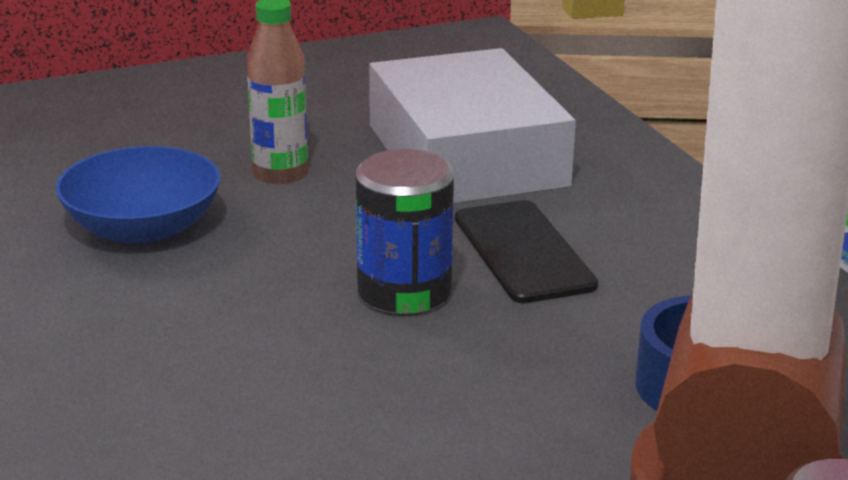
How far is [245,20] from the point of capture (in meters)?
1.55

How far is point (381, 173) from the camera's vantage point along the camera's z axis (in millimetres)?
1049

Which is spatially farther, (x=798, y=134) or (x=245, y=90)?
(x=245, y=90)

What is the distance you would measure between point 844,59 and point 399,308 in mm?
456

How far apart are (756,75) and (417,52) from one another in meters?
0.87

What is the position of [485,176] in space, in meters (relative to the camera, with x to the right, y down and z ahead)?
(0.054, -0.056, 1.243)

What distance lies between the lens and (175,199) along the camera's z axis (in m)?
1.23

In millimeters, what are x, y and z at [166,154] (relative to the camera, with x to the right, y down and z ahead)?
(-227, -75, 1240)

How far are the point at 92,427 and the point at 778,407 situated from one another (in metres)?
0.46

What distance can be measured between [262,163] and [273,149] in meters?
0.02

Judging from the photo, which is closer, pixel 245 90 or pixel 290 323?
pixel 290 323

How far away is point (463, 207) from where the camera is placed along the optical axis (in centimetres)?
124.0

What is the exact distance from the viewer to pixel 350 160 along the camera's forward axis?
4.333 feet

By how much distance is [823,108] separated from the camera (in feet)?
2.35

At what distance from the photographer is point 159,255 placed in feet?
3.81

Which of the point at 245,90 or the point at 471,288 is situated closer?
the point at 471,288

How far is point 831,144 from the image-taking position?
2.393ft
